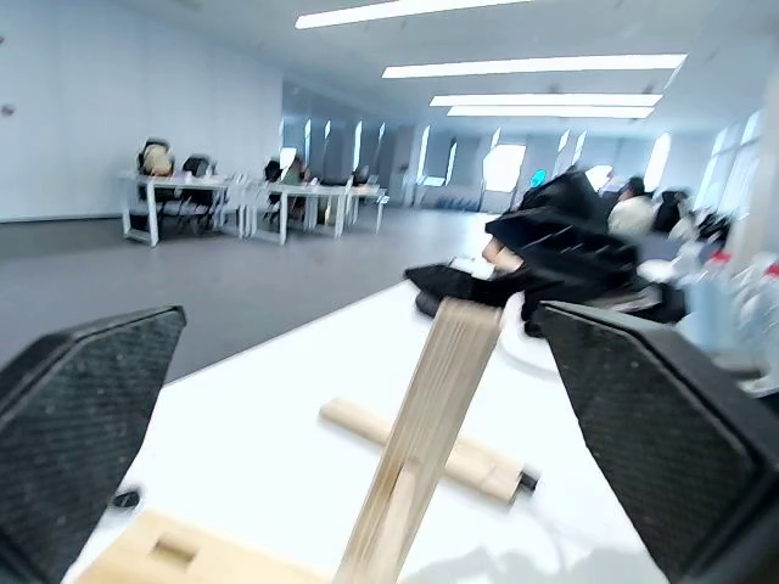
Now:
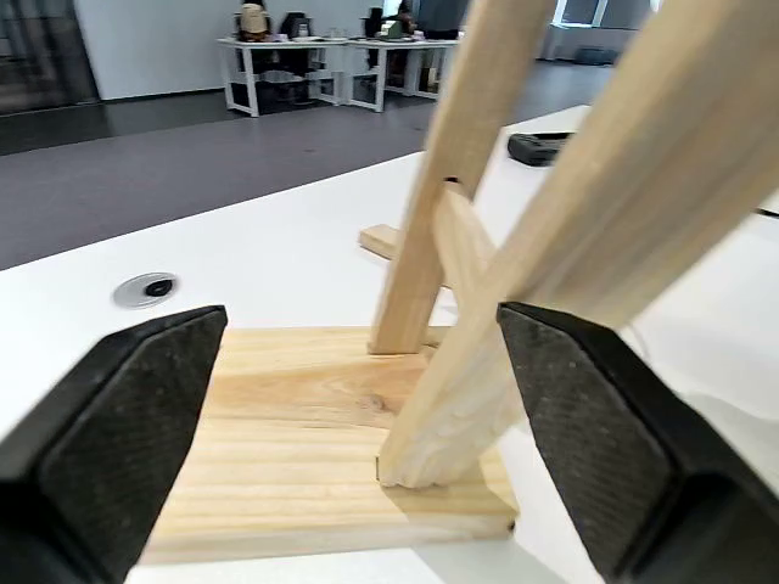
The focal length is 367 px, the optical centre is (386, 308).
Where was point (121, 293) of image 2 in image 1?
hidden
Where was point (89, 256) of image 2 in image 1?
hidden
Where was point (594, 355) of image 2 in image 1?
on the gripper
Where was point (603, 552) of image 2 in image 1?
on the gripper
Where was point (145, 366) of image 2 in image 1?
on the gripper
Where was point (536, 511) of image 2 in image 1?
out of view
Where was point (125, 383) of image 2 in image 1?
on the gripper
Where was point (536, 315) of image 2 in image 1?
on the gripper
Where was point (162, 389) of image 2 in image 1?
on the gripper
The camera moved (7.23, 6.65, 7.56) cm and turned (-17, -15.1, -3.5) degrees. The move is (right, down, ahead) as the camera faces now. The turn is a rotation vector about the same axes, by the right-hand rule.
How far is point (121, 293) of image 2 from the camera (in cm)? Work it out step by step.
In image 1: hidden, so can't triangulate
Estimated depth ≈ 37.0 cm
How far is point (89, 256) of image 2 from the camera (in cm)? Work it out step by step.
In image 1: hidden, so can't triangulate
Estimated depth ≈ 42.2 cm
